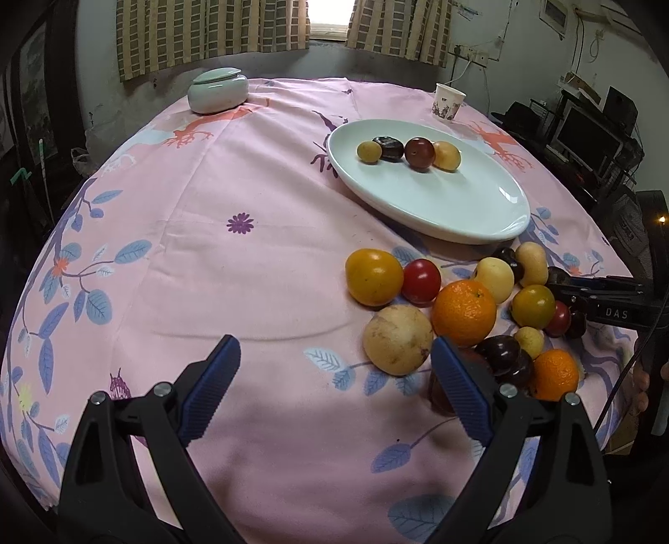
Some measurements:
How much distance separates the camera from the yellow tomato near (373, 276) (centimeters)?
It's roughly 16 cm from the lens.
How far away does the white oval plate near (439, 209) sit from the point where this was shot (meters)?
Roughly 0.25 m.
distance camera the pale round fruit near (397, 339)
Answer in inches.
It's roughly 5 in from the lens.
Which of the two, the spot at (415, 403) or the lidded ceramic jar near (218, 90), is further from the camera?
That would be the lidded ceramic jar near (218, 90).
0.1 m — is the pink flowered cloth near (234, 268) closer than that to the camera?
no
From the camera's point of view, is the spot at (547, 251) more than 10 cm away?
yes
